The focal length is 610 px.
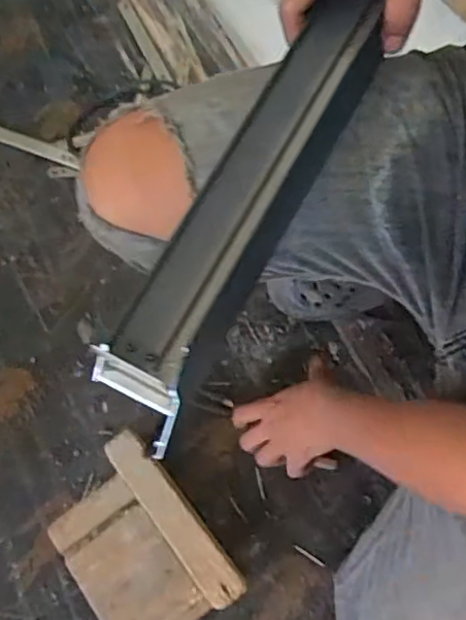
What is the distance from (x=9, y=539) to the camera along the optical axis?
2.253ft

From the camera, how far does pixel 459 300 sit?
1.481 ft

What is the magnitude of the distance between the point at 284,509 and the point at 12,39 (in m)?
0.77

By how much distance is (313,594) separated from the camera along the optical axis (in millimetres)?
660

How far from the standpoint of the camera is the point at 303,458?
0.62 meters

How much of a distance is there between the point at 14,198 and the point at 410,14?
1.967ft

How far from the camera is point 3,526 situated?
691mm

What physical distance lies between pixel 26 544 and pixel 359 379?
1.410 feet

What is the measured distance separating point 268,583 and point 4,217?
56.9cm

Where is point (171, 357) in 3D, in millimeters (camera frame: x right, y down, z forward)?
(-33, 26, 330)

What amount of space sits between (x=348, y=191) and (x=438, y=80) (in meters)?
0.10

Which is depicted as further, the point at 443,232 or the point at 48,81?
the point at 48,81

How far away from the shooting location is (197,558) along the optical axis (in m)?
0.60

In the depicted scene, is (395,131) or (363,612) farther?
(363,612)

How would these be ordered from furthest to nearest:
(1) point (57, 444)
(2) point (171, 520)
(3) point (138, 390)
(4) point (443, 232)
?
(1) point (57, 444)
(2) point (171, 520)
(4) point (443, 232)
(3) point (138, 390)

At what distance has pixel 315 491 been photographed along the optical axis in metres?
0.69

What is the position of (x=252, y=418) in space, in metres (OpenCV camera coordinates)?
(0.020, 0.118, 0.666)

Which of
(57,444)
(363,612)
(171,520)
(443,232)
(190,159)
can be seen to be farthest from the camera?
(57,444)

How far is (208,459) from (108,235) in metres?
0.36

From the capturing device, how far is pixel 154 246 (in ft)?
1.42

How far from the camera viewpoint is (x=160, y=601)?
608 millimetres

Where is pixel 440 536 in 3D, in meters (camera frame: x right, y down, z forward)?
(0.167, 0.182, 0.498)

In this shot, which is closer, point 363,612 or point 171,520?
point 363,612
